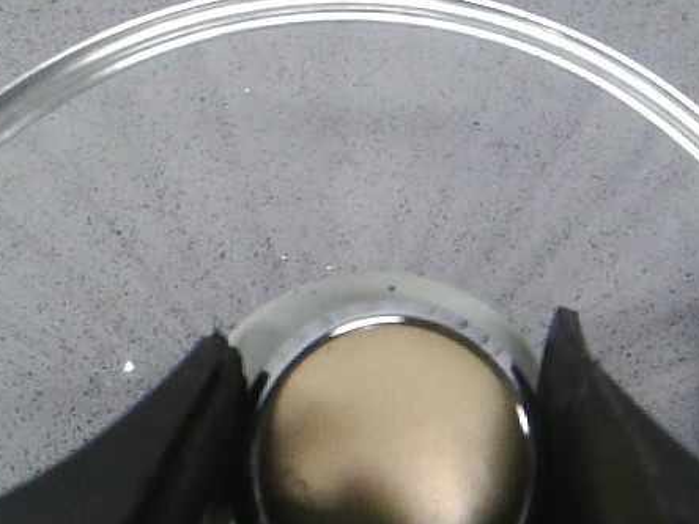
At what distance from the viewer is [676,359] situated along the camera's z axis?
0.365 m

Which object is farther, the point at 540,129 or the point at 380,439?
the point at 540,129

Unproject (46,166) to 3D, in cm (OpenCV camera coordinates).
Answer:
(-15.1, -4.8, 39.9)

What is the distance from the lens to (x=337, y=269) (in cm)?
38.1

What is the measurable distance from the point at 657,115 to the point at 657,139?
0.251 m

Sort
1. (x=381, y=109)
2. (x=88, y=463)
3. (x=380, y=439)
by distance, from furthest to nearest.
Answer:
(x=381, y=109)
(x=380, y=439)
(x=88, y=463)

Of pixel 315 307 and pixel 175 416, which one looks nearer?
pixel 175 416

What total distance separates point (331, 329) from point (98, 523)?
4.6 centimetres

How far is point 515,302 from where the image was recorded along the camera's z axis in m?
0.375

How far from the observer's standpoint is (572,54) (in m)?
0.172

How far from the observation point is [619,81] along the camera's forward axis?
0.170m

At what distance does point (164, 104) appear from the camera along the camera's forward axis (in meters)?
0.409

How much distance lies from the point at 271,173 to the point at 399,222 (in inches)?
2.76

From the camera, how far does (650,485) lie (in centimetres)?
8.0

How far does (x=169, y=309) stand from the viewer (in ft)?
1.234

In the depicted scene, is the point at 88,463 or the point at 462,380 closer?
the point at 88,463

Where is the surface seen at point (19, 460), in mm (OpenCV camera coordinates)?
(-143, 86, 356)

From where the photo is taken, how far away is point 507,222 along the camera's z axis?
0.388 metres

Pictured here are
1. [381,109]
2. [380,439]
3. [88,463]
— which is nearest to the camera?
[88,463]

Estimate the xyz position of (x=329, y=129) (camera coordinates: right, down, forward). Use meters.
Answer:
(-0.010, -0.070, 0.405)

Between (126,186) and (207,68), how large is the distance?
0.252 ft

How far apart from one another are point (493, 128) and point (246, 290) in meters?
0.154

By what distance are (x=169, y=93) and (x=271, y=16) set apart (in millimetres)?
251
